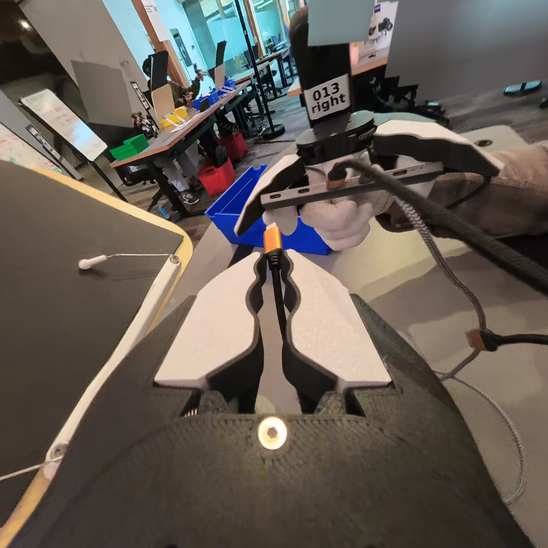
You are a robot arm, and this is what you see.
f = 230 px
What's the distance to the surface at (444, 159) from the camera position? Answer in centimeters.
14.5
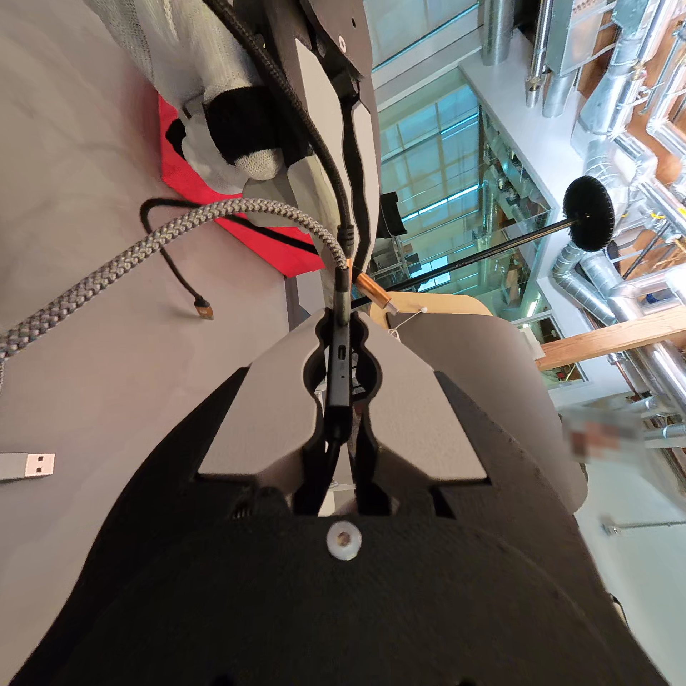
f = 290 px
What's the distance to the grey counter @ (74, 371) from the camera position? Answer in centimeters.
19.1
